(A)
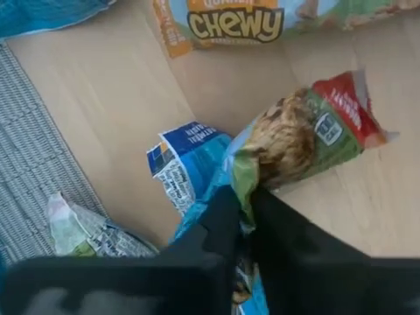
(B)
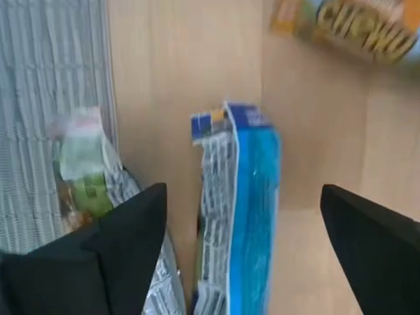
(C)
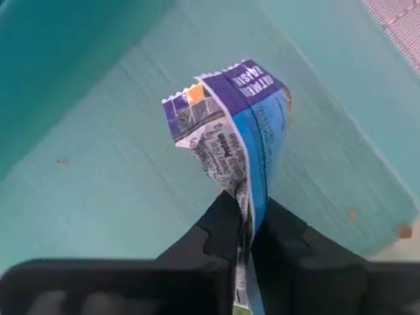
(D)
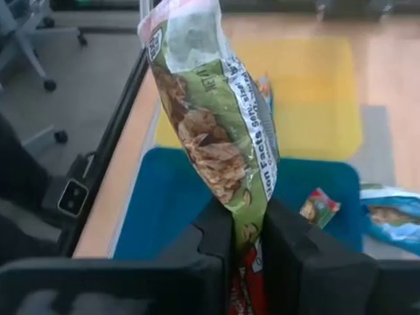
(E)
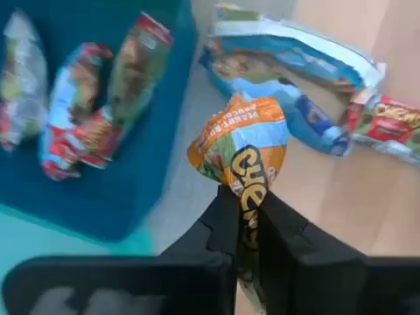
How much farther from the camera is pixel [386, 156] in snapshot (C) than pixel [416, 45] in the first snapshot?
0.8 inches
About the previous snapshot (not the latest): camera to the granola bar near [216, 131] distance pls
3.3 inches
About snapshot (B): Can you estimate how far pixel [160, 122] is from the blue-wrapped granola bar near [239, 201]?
1.9 inches
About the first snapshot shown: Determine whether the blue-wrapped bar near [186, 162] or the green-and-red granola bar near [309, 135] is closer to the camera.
the green-and-red granola bar
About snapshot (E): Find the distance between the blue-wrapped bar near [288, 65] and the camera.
8.2 inches
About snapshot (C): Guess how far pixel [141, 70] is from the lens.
6.1 inches
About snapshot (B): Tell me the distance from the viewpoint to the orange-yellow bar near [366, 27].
3.7 inches
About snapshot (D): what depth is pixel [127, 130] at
18.2 inches
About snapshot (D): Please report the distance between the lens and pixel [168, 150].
14.0 inches
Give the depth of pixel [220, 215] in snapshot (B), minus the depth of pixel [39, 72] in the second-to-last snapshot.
-58.8 inches
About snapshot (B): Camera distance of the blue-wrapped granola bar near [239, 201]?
4.1 inches
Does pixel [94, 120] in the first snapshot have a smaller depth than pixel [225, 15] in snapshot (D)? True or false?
true
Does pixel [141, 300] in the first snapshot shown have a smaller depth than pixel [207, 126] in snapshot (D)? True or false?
true
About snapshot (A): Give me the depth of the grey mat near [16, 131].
5.5 inches
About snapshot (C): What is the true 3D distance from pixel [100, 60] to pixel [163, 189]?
3.2 inches
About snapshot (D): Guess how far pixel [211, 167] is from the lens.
3.3 inches
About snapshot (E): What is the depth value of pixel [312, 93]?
8.6 inches
